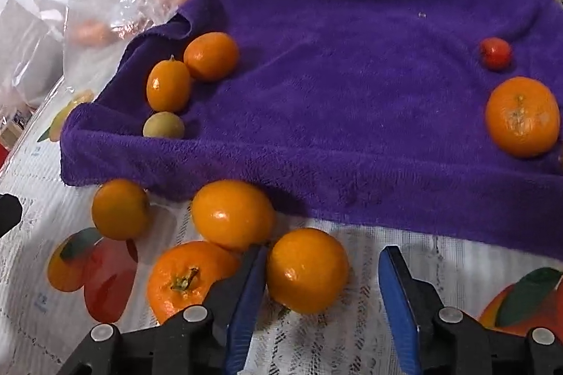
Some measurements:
For which would a laser rangefinder at the camera measure a longer light flight time: the small red fruit at column 496, row 52 or the orange at column 309, row 268?
the small red fruit

If the small red fruit at column 496, row 52 and the orange at column 309, row 268 traded places, would the orange at column 309, row 268 end up to the left or right of the small red fruit at column 496, row 52?
right

If the robot visits the orange at column 309, row 268 first and then the small red fruit at column 496, row 52, which way does it travel between them, left or right?
right

If the rule is 'grab the small red fruit at column 496, row 52 unless it is closer to the camera than the orange at column 309, row 268', should the small red fruit at column 496, row 52 be grabbed?
yes

